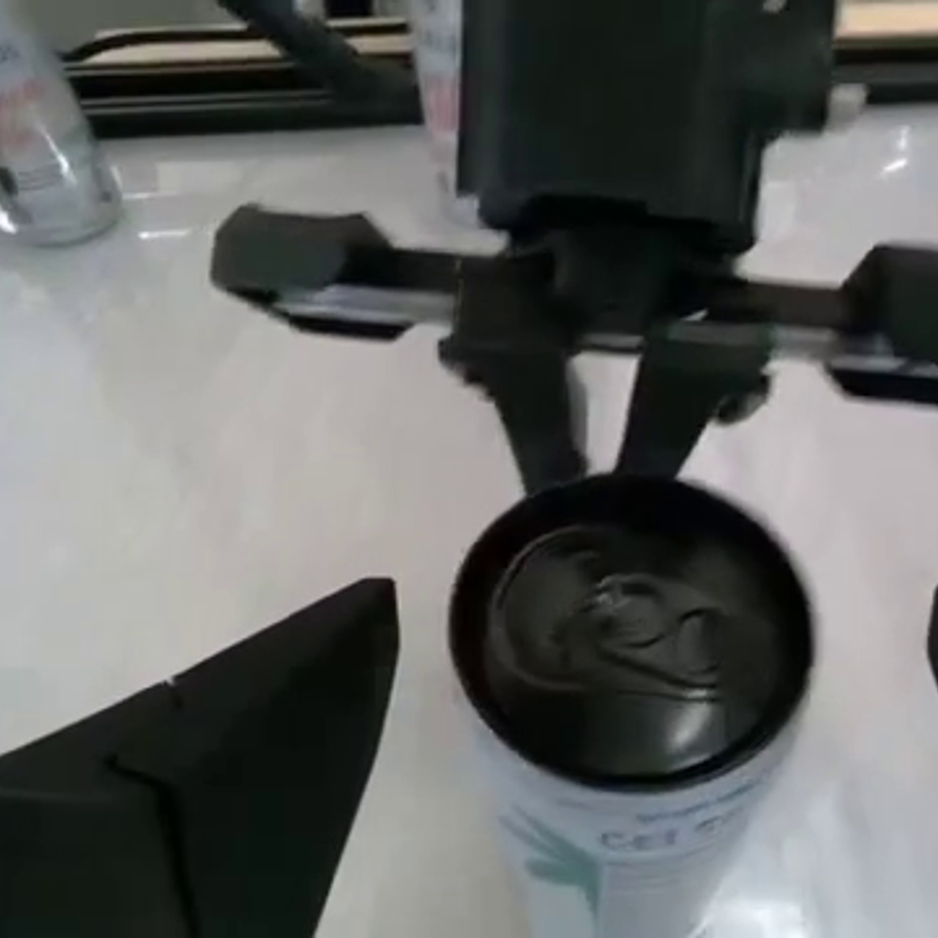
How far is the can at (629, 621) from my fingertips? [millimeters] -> 11 mm
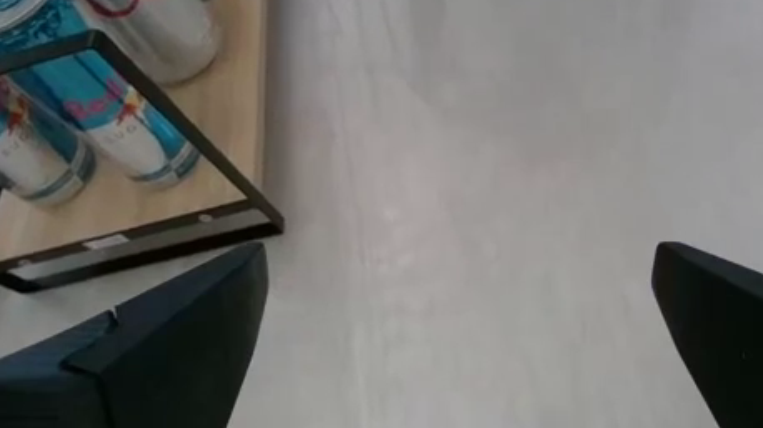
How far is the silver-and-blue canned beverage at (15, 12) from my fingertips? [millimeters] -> 249 mm
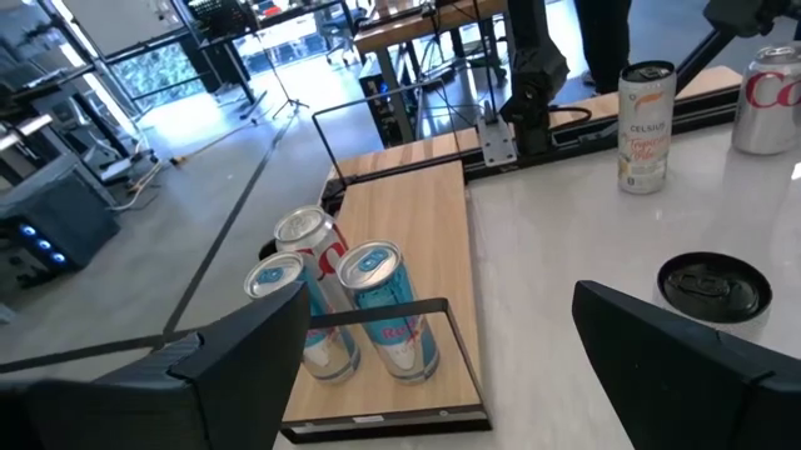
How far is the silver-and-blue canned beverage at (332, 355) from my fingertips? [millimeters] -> 294 mm
